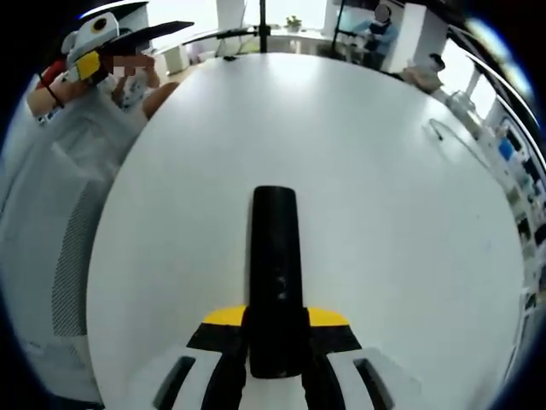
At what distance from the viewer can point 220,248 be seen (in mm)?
143

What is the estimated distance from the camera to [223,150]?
19.2 centimetres

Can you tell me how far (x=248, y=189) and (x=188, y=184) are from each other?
6.6 cm

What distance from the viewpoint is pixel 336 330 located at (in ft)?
0.241

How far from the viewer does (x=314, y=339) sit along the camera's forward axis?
0.069m

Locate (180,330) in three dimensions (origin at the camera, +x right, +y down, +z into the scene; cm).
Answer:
(-7.4, 8.8, 11.1)

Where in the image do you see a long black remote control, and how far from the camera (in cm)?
(275, 256), 11.9 cm

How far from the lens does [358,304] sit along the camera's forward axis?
0.404ft

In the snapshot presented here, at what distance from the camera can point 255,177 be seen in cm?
17.5

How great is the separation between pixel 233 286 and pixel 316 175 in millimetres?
131

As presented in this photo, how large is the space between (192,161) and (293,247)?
151 mm

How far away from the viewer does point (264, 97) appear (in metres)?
0.254

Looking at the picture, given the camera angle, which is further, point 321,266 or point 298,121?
point 298,121

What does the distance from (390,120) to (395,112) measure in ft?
0.215

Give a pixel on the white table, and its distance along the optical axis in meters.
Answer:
(384,188), 0.174 meters

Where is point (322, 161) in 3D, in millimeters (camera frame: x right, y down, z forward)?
(54, -64, 187)

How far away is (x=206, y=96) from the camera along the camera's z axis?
0.263 meters

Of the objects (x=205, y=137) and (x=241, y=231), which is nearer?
(x=241, y=231)

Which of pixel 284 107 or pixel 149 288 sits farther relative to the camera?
pixel 284 107
